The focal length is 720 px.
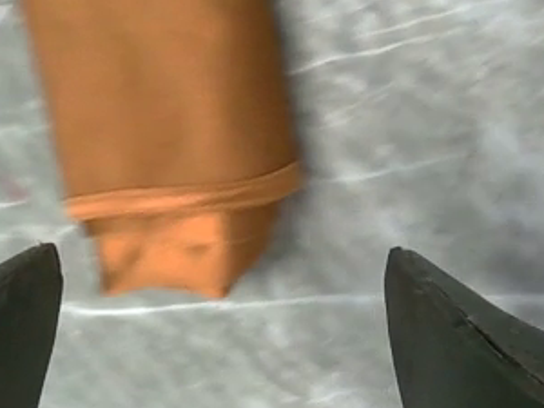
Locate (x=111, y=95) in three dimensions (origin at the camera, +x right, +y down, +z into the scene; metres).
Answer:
(-0.049, -0.033, 0.214)

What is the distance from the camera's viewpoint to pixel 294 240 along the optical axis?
0.748ft

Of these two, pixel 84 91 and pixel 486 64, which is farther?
pixel 84 91

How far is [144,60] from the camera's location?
20.4 centimetres

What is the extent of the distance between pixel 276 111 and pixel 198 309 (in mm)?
93

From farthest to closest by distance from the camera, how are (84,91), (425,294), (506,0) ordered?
(84,91) > (506,0) > (425,294)

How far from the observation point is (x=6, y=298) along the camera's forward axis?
0.117 m

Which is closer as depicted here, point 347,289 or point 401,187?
point 401,187

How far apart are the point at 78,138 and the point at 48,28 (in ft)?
0.118

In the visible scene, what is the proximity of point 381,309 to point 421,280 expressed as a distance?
0.100m

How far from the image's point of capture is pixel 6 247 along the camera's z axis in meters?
0.308

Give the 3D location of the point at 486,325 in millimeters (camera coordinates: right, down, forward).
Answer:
(30, 17, 101)

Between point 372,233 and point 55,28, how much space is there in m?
0.116

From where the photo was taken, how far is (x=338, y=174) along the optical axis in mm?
211

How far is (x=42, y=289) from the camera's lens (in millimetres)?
139

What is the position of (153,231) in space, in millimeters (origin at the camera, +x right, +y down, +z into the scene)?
(-37, 8, 223)

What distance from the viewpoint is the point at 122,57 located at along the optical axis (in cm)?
20.8

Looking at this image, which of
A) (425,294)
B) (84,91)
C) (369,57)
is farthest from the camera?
(84,91)

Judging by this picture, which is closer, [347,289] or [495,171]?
[495,171]

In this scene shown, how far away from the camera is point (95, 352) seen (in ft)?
1.002

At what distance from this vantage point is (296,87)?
0.206 m

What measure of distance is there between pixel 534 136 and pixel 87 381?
22.3cm

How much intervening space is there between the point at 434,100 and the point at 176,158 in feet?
0.244
